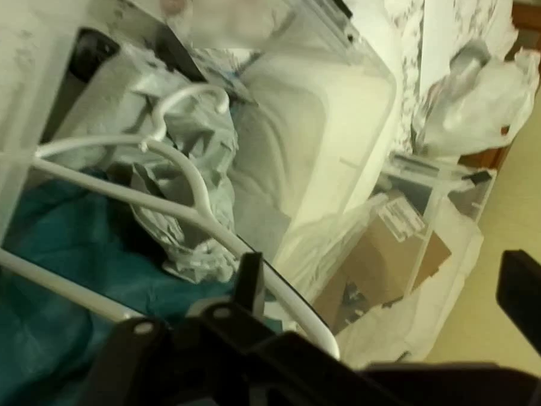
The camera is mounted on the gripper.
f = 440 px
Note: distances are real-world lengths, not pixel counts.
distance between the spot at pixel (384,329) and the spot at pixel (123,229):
87.9 centimeters
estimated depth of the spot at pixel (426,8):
94.4 centimeters
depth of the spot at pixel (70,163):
38.5 centimeters
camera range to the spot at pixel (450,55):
113.2 centimeters
